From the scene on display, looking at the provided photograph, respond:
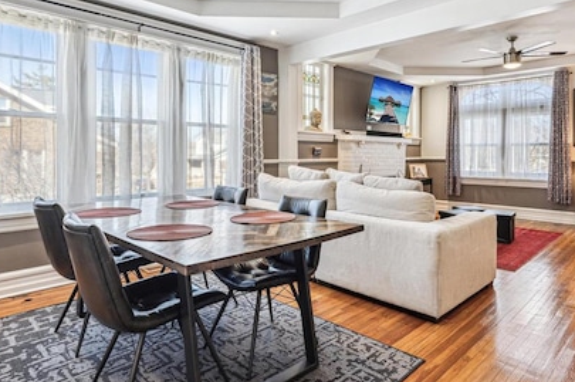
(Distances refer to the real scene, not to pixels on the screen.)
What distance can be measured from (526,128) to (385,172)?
8.32 feet

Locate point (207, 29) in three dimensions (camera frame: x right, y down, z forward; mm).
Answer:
(-907, -1889, 4393)

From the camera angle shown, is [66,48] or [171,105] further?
[171,105]

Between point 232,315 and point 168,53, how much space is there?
2.83 metres

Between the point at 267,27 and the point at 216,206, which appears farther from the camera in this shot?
the point at 267,27

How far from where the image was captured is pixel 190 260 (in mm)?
1510

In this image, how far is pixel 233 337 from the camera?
260 cm

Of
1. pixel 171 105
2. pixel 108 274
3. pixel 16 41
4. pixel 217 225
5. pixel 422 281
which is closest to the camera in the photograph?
pixel 108 274

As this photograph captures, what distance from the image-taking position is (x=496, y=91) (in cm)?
652

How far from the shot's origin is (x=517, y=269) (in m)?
3.76

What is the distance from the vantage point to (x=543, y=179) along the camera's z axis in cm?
611

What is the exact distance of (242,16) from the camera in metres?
3.95

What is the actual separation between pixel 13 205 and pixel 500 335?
3.83 m

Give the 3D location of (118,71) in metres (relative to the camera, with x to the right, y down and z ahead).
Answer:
(-1.64, -1.19, 3.84)

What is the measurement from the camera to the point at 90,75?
12.0 feet

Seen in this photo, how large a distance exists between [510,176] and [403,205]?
4.80 m

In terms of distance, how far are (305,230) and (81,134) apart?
105 inches

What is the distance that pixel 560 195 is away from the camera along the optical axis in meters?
5.80

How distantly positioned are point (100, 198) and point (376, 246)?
8.52 ft

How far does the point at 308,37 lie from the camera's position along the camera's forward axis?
468 cm

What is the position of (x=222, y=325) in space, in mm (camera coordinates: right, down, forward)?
(-421, 888, 2766)

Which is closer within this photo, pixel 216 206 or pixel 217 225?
pixel 217 225

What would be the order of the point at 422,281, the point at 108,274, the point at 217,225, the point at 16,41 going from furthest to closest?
the point at 16,41 > the point at 422,281 > the point at 217,225 > the point at 108,274
